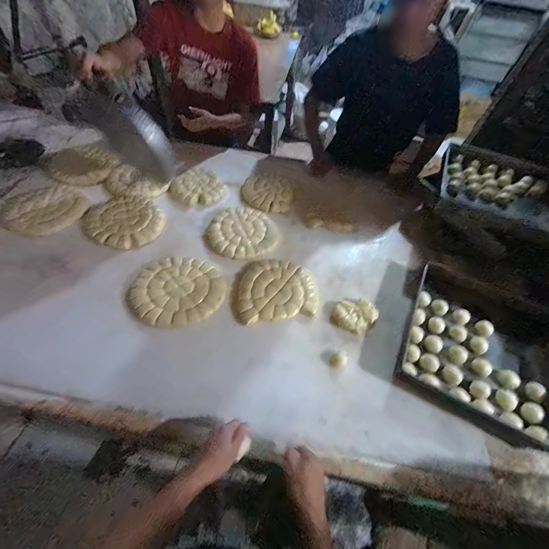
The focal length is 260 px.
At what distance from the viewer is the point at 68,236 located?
87.7cm

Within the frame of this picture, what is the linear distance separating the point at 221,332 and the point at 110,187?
0.723 m

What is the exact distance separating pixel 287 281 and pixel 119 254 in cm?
56.0

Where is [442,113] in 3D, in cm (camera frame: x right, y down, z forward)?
(69.1, -66.1, 107.5)

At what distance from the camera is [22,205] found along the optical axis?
892 mm

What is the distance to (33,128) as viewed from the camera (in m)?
1.127

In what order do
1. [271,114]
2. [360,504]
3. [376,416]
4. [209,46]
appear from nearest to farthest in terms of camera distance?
[376,416] → [209,46] → [360,504] → [271,114]

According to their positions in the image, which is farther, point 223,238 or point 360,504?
point 360,504

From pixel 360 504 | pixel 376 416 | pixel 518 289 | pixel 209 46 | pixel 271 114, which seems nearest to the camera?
pixel 376 416

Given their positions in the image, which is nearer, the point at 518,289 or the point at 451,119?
the point at 518,289

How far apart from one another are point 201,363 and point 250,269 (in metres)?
0.320

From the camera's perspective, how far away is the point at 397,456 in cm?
60.0

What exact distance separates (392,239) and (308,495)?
2.692ft

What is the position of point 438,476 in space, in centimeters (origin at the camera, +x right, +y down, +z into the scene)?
(37.8, 46.4, 60.1)

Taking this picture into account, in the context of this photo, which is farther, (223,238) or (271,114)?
(271,114)

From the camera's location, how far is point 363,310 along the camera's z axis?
2.581 ft

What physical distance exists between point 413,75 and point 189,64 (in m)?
0.884

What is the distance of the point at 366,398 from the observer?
2.201ft

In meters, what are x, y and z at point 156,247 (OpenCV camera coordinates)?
(-0.399, -0.090, 0.888)

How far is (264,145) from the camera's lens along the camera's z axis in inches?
82.58

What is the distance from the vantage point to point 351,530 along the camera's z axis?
112.3 cm

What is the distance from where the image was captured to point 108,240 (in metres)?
0.883

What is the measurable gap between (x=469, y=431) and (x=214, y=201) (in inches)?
41.24
